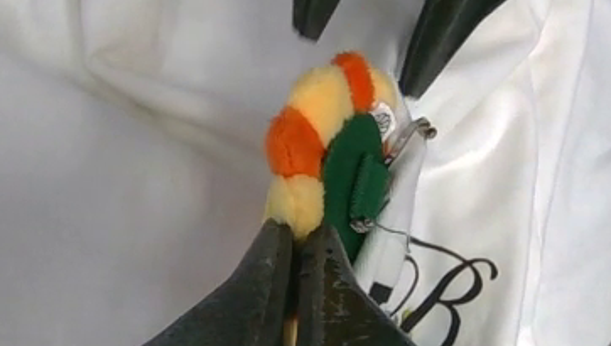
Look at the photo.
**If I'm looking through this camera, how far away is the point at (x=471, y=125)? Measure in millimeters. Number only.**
282

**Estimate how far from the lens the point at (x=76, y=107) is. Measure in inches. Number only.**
8.7

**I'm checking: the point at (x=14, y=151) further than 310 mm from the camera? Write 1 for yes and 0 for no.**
0

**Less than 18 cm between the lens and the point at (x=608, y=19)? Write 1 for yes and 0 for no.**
0

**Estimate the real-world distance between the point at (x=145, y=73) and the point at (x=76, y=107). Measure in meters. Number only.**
0.026

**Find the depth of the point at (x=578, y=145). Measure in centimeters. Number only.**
33.0

